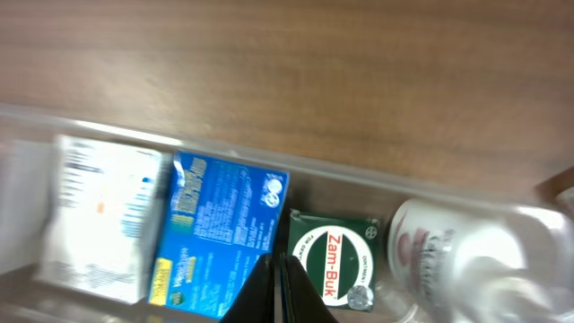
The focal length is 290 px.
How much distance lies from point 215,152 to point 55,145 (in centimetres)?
11.2

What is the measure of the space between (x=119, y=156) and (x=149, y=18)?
0.407 ft

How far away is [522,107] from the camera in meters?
0.222

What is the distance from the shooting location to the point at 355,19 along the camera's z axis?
233mm

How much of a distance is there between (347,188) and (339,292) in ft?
0.251

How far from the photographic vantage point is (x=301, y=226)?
19.7 cm

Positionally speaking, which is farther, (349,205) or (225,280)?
(349,205)

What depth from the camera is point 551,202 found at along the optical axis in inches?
8.62

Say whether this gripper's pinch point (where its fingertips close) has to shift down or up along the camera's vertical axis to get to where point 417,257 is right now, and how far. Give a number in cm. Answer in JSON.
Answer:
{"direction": "down", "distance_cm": 2.1}

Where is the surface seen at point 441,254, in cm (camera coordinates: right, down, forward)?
(7.8, 4.6, 14.2)

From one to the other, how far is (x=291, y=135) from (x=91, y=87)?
175mm

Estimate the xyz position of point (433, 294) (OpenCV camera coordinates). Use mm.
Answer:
(75, 67, 144)

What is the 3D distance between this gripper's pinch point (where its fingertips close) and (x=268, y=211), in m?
0.106

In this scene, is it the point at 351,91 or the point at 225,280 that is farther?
the point at 351,91

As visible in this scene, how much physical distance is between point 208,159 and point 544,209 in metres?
0.255

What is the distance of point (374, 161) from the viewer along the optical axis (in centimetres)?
22.9

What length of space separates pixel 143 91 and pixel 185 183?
0.096 m

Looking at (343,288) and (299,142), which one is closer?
(343,288)

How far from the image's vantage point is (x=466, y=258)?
0.129 m

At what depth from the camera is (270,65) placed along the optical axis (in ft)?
0.774

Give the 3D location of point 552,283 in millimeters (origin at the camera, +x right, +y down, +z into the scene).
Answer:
(202, 92, 218)

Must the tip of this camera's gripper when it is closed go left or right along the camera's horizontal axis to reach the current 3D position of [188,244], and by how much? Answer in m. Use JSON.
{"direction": "left", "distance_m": 0.066}

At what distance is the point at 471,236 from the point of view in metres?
0.129

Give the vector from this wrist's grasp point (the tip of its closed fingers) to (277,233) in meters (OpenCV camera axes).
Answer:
(-0.005, 0.019, 0.120)

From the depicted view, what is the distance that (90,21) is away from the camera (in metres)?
0.245
